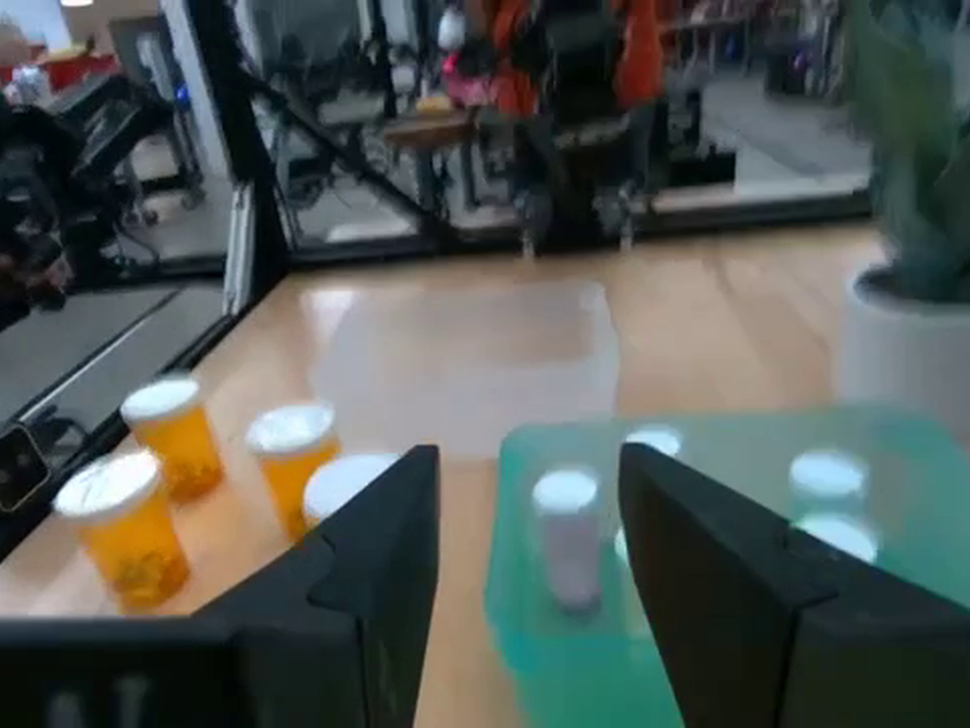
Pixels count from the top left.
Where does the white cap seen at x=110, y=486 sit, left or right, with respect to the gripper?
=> left
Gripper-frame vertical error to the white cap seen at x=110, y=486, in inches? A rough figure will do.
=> down 4
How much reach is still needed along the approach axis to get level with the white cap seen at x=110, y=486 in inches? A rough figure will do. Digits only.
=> 7
